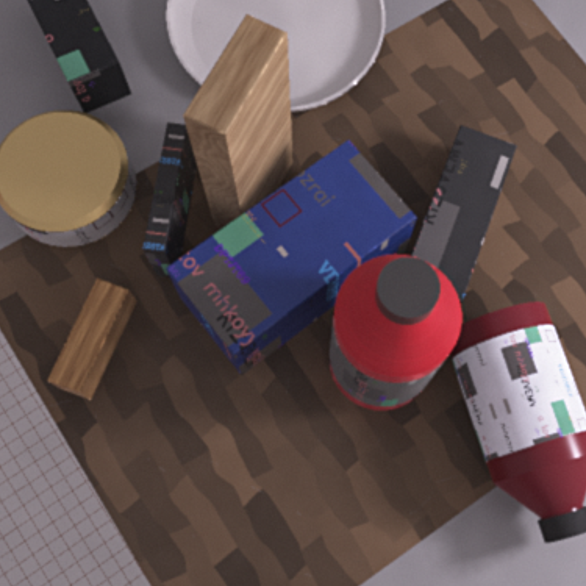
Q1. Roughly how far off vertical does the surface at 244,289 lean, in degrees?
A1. 90 degrees

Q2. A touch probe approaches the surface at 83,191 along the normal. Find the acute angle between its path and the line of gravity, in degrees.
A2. 0 degrees

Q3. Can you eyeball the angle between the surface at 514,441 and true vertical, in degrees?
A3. 52 degrees

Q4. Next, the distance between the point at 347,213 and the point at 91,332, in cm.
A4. 17.2 cm

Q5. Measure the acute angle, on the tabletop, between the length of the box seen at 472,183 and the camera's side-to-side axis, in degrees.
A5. 68 degrees

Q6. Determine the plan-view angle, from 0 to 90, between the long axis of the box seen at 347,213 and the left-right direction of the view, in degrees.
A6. 38 degrees

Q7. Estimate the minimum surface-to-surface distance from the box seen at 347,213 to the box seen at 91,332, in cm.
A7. 2.8 cm

